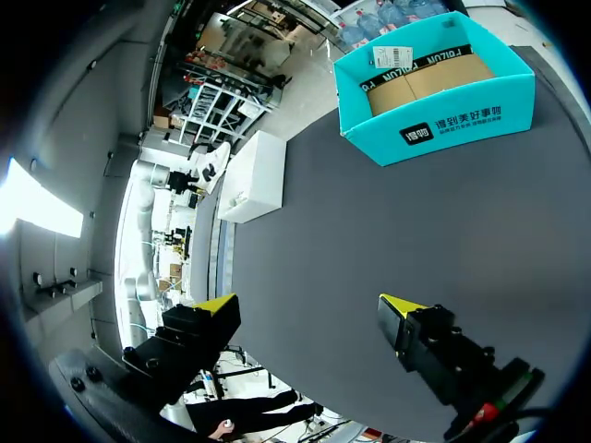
please estimate depth for the surface at [329, 225]
(Unit: inches)
about 20.8 inches

how far between the white shoebox @ [254, 176] and the teal cardboard box @ [434, 111]
(Unit: inches)
about 22.9 inches

Is the teal cardboard box @ [434, 111] in front of the white shoebox @ [254, 176], as seen from the camera? (Y/N)
Y

Is it more than 230 inches from the camera to the surface at [287, 113]? (Y/N)
N

Distance of the surface at [247, 304] from camera < 80 inches? (Y/N)
Y

From where the camera stands, is the surface at [340, 375] or the surface at [212, 99] closer?
the surface at [340, 375]

What's the depth to the surface at [235, 269], in inches?
about 38.8 inches

What's the camera depth reading for the surface at [247, 124], in inches?
about 139.0 inches

